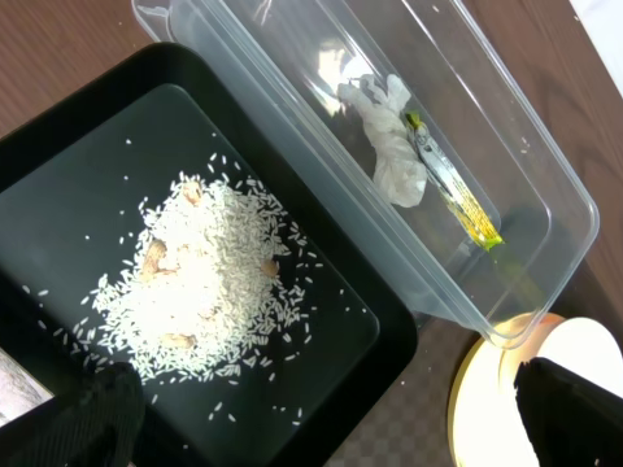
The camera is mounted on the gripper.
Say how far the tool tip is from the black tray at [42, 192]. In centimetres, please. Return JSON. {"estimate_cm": 24.4}
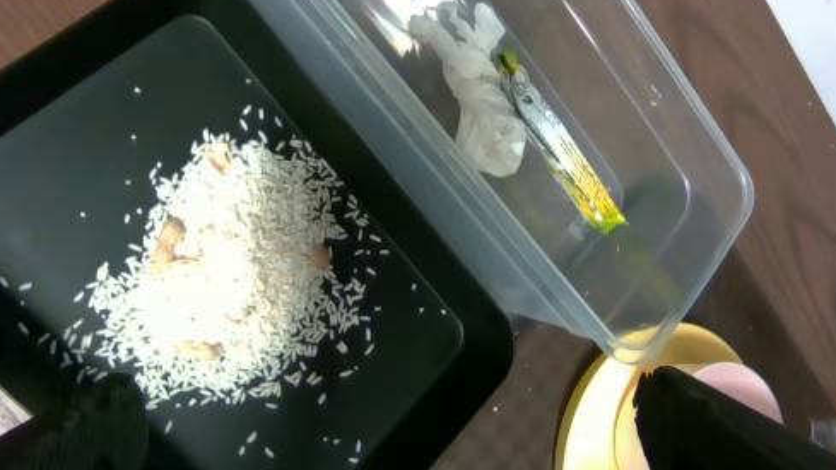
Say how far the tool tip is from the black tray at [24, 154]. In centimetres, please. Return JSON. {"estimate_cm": 24.4}
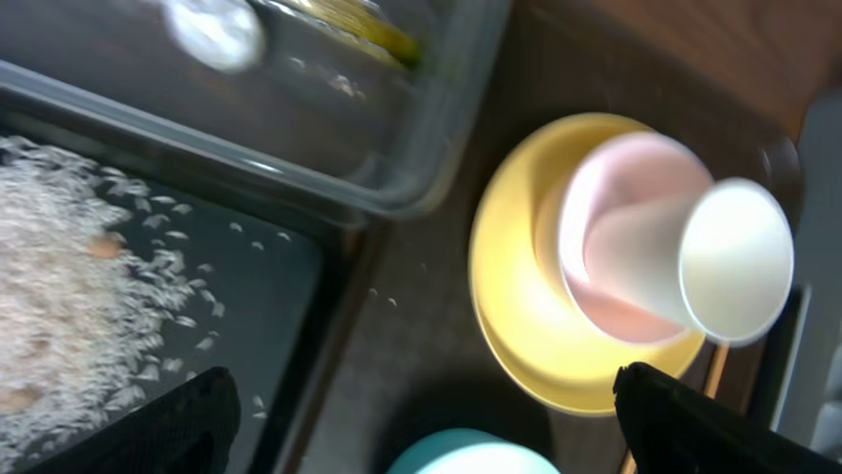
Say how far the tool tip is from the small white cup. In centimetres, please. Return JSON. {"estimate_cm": 18.0}
